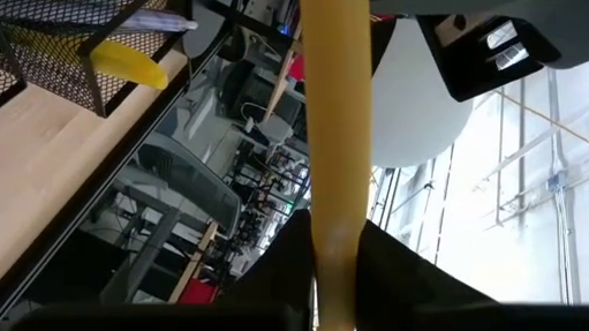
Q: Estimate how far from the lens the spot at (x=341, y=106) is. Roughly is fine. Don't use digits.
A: Seven centimetres.
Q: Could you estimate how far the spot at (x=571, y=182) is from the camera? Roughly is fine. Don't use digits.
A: Two hundred eighty-eight centimetres.
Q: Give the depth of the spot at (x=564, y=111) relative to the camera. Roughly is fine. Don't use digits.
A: Three hundred thirty-one centimetres.
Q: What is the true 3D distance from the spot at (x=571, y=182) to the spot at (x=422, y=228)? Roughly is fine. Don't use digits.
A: One hundred seventy-five centimetres.
